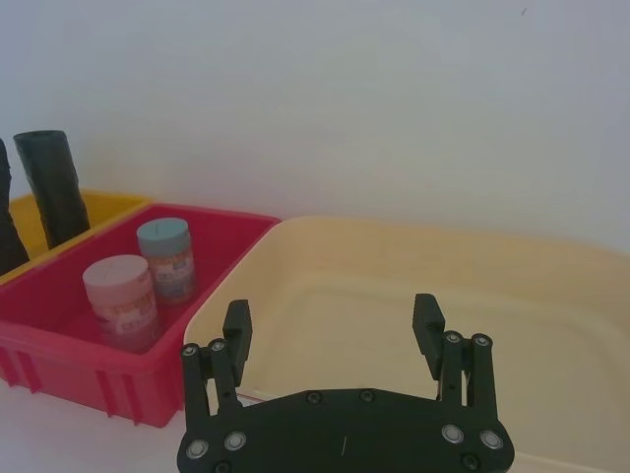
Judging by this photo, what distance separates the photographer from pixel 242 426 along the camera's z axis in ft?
0.350

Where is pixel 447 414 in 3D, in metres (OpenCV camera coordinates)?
(0.036, 0.050, 0.107)

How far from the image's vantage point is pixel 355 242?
0.415 meters

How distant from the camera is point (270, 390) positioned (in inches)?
12.18

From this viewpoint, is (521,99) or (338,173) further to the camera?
(338,173)

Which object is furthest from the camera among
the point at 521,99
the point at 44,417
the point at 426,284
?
the point at 426,284

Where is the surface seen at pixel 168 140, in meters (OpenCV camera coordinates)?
(-0.189, -0.122, 0.492)

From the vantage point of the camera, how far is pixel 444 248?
1.287ft

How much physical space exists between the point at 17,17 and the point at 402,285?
57.6cm

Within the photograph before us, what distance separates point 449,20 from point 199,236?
0.347 m

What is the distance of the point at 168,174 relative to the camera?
0.513 metres

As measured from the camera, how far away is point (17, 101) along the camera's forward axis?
0.541m

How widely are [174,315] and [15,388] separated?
0.437 ft

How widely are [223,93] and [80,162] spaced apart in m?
0.271

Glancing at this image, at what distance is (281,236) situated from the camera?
409mm

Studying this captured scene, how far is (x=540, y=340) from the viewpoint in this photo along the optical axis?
34.1cm

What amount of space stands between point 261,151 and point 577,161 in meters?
0.322

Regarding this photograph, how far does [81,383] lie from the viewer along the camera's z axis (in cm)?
27.3

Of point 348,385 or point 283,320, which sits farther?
point 283,320

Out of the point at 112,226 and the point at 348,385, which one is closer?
the point at 348,385

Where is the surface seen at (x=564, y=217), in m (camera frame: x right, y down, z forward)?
(0.242, -0.018, 0.374)

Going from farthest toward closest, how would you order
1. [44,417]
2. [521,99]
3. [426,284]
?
[426,284], [521,99], [44,417]

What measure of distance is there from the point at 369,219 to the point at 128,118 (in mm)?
343
